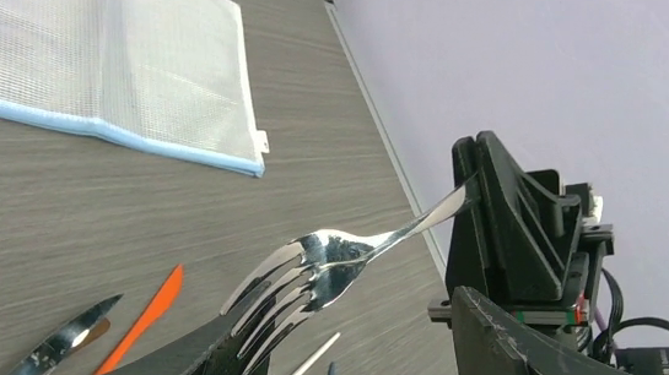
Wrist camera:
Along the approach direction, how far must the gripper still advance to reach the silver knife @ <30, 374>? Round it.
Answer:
About 0.04 m.
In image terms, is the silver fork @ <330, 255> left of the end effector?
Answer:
yes
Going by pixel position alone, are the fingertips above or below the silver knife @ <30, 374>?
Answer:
The fingertips appear above the silver knife @ <30, 374> in the picture.
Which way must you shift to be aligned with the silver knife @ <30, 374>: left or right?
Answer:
Going by the photo, left.
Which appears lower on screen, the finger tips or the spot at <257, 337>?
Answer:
In the 2D image, the spot at <257, 337> appears lower than the finger tips.
